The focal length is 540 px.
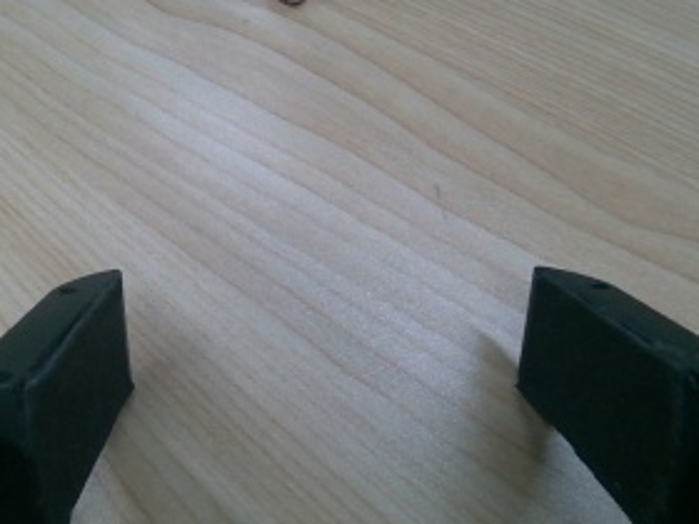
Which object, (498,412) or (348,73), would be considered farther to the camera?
(348,73)

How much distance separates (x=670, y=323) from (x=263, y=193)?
0.083 m

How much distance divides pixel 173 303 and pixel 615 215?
10.3cm

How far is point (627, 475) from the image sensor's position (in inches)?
2.81

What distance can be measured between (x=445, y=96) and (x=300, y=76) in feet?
0.127

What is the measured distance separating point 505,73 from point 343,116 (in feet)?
0.158

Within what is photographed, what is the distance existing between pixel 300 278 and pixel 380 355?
0.023 meters

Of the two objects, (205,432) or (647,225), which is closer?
(205,432)

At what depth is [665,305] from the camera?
0.124m

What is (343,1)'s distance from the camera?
6.41 inches

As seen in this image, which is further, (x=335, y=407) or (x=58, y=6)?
(x=58, y=6)

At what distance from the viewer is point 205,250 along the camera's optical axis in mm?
116

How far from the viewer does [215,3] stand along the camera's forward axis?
157mm

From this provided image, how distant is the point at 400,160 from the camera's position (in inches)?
5.31

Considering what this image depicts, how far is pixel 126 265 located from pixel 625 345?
0.092m

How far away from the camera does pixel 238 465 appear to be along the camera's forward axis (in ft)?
0.314

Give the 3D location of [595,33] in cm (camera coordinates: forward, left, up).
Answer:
(16.6, -7.0, 6.6)

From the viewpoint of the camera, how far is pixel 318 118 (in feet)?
0.456

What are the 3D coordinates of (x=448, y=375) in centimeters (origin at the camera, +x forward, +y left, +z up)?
(11.0, -1.9, -2.2)

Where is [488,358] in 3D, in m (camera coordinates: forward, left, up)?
(0.112, -0.027, -0.019)

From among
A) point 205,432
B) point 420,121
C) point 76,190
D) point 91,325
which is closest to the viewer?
point 91,325

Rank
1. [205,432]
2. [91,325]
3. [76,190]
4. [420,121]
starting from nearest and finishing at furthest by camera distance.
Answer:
[91,325], [205,432], [76,190], [420,121]

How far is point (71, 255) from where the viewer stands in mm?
111
